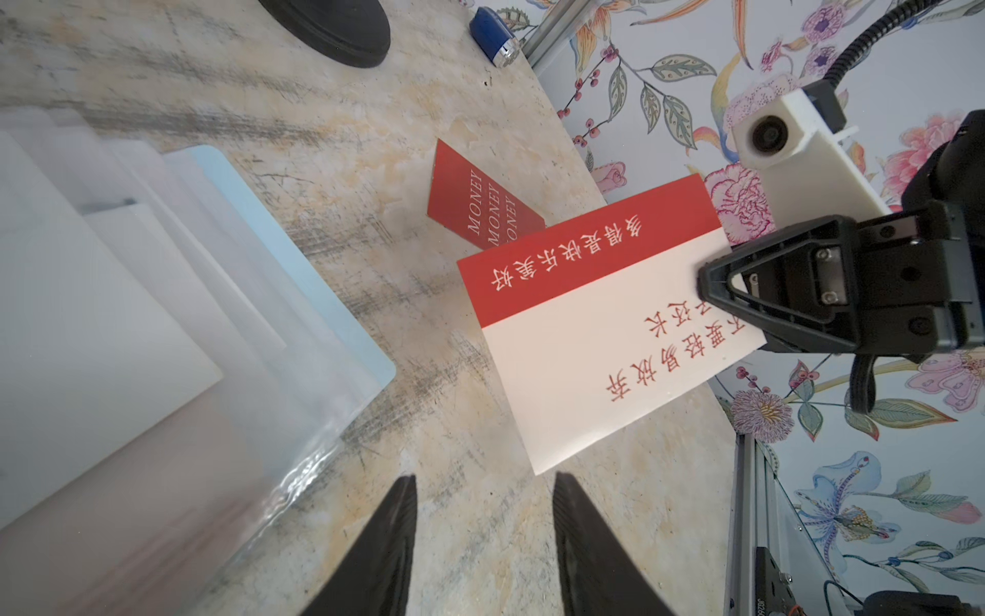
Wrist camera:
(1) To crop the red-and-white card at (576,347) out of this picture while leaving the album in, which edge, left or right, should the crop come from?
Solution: right
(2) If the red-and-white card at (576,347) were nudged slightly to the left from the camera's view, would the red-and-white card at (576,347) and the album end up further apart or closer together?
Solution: closer together
